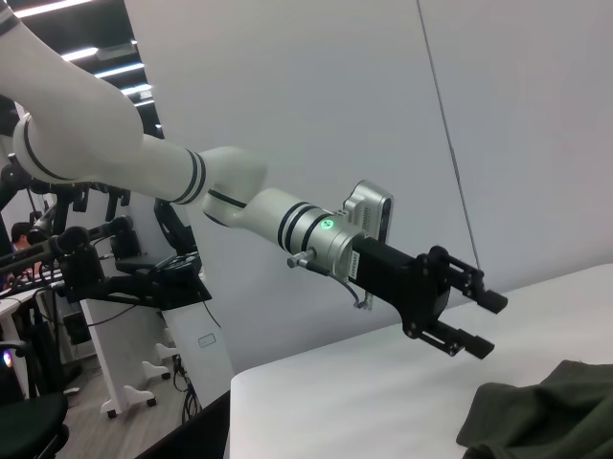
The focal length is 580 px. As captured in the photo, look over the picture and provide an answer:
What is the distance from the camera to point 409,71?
85.9 cm

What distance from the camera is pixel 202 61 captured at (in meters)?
0.83

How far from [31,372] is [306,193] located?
9.189ft

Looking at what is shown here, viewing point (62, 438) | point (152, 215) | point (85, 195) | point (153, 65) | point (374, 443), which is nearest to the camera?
point (374, 443)

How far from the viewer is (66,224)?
175.9 cm

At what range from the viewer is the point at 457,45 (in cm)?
86.3

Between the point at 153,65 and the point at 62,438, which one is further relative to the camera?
the point at 62,438

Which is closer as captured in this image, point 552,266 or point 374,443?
point 374,443

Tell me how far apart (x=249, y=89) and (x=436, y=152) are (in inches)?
11.61

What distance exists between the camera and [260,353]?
2.898ft

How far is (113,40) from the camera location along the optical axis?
491.0 centimetres

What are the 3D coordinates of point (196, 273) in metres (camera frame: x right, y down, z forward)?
(-0.372, 0.136, 1.860)

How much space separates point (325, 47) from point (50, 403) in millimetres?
2071

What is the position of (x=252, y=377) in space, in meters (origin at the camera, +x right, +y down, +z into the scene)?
(-0.084, 0.203, 0.809)

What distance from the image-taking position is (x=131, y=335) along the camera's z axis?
4.36m

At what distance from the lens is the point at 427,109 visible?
87.0 centimetres

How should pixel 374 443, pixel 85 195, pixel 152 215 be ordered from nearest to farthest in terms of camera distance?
pixel 374 443
pixel 85 195
pixel 152 215

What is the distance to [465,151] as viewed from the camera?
887 millimetres

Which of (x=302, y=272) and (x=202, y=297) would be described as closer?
(x=302, y=272)

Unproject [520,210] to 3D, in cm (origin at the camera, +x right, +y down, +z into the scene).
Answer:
(32.1, -3.2, 90.3)

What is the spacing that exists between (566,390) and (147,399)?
380.0 centimetres

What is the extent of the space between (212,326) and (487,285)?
1.13 meters

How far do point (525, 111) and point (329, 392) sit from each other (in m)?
0.52
